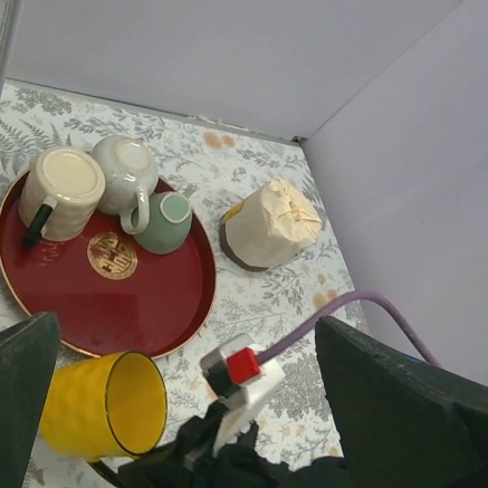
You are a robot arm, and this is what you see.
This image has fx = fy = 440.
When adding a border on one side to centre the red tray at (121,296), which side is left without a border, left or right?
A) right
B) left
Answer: A
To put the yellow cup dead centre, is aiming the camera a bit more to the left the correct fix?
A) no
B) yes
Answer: B
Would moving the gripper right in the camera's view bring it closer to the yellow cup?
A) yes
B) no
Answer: B
